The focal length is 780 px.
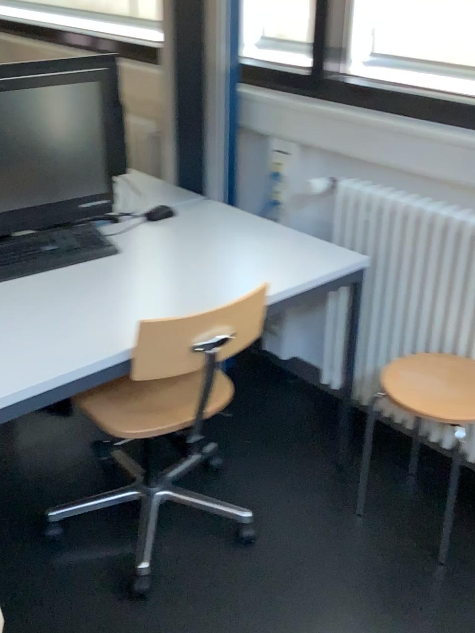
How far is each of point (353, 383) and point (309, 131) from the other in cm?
85

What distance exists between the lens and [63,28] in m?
3.76

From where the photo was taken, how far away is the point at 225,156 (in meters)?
2.76

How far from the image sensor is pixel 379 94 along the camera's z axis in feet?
7.96

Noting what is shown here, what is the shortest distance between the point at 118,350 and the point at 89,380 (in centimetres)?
9

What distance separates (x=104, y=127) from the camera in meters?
2.19

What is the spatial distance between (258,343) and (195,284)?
3.75ft

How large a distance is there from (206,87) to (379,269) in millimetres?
797

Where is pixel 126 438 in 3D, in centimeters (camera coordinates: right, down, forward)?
(-29, 32, 206)

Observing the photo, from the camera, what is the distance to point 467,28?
2337 millimetres

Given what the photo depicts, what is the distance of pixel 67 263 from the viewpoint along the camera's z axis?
83.8 inches

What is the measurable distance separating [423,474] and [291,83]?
1.36 metres

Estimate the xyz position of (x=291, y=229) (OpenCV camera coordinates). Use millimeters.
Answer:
(185, -298, 2683)

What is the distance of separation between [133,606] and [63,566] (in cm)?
25

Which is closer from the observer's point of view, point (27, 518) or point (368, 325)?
point (27, 518)

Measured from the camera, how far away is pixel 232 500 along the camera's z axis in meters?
2.35

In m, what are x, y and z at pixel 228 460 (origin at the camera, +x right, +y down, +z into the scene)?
(-0.03, 0.47, 2.54)

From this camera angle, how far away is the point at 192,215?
2.50 meters

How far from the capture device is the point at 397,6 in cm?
251
